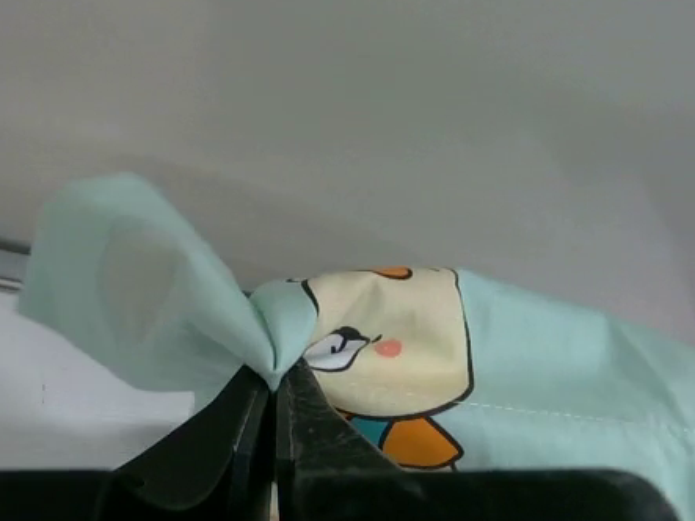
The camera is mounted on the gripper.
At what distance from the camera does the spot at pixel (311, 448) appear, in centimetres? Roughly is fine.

8

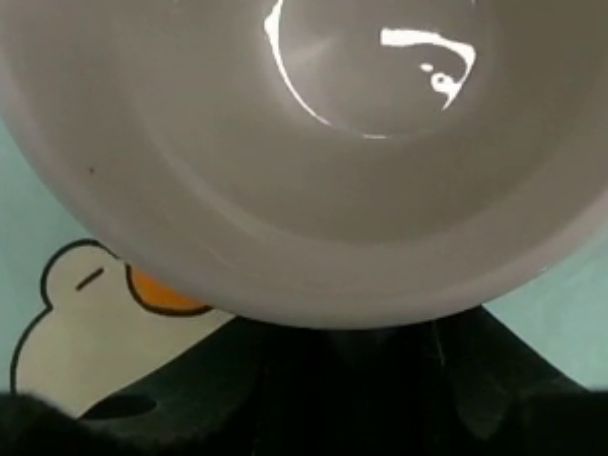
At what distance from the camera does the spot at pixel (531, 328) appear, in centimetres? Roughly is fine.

18

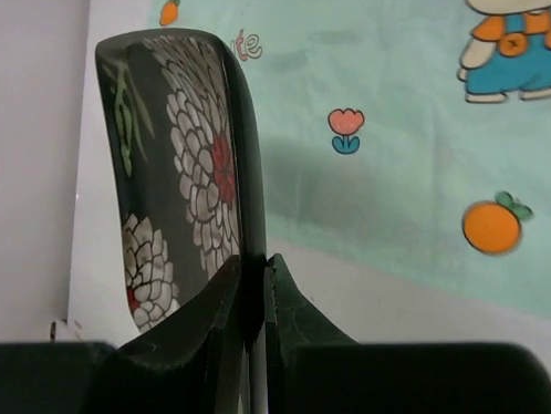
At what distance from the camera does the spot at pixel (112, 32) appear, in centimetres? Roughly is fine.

63

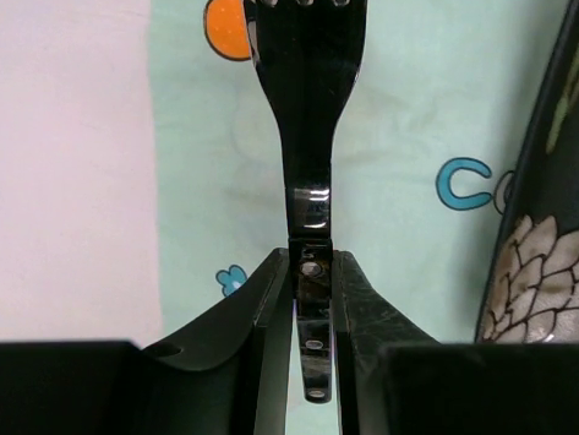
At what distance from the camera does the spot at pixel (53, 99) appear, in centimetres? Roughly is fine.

27

